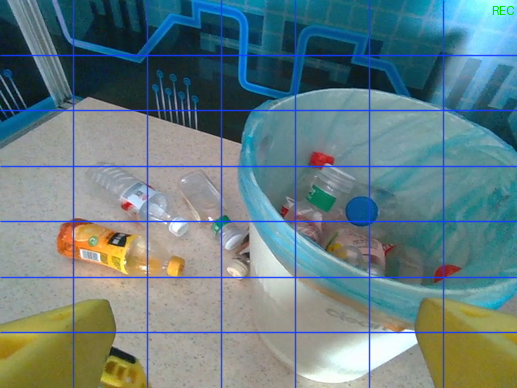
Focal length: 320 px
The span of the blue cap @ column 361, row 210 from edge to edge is 3.2 cm.
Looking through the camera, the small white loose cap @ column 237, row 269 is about 50.3 cm away.
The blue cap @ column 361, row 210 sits 31.3 cm from the camera.
